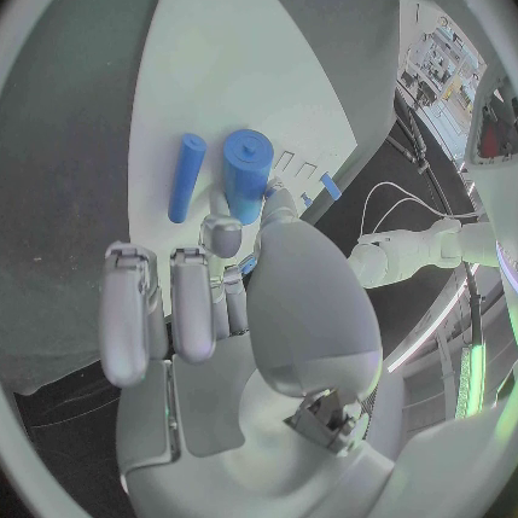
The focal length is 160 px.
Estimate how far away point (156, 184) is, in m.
0.09
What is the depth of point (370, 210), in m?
0.62
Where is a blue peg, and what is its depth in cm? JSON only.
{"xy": [186, 179], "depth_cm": 8.8}
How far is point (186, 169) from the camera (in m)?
0.08
